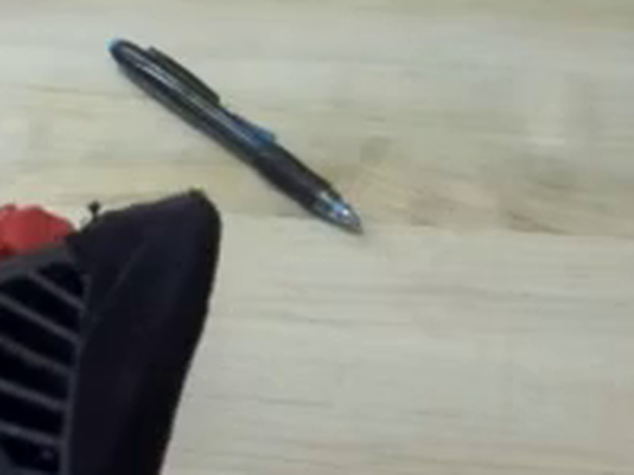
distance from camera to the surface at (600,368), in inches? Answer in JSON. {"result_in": 13.9}
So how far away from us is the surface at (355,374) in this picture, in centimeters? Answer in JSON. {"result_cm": 36.2}
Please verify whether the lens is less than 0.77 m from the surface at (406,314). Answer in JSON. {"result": true}
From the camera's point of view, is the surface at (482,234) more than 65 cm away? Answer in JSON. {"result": false}
